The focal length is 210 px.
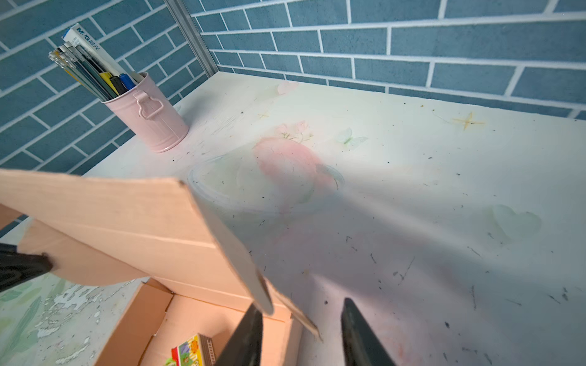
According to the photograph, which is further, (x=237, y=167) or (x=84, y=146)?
(x=84, y=146)

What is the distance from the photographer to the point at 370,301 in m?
0.181

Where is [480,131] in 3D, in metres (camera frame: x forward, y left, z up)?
(0.254, -0.233, 0.059)

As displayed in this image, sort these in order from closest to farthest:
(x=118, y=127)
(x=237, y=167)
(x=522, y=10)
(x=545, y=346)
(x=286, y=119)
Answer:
(x=545, y=346), (x=522, y=10), (x=237, y=167), (x=286, y=119), (x=118, y=127)

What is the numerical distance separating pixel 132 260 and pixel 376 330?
0.198 metres

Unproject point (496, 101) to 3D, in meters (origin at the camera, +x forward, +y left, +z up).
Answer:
(0.272, -0.270, 0.101)

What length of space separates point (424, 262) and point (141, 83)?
0.504 meters

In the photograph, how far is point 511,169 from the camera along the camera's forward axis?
0.215 m

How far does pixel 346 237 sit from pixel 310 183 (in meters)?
0.088

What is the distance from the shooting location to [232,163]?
0.366 metres

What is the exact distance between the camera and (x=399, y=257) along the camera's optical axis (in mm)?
196

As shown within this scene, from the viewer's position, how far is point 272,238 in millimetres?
251

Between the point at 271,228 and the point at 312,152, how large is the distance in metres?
0.129

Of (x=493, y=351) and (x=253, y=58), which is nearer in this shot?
(x=493, y=351)

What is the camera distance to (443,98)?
314mm

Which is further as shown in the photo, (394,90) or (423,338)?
(394,90)

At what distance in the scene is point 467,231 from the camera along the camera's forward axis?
192 millimetres

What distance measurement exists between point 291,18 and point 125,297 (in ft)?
1.591

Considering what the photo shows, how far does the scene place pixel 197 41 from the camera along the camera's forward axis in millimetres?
640

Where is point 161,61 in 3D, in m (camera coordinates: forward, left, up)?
(0.612, 0.368, 0.318)

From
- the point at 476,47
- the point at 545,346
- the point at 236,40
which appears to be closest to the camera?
the point at 545,346

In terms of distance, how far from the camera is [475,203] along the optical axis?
0.675 ft

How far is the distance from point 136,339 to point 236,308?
0.327 ft
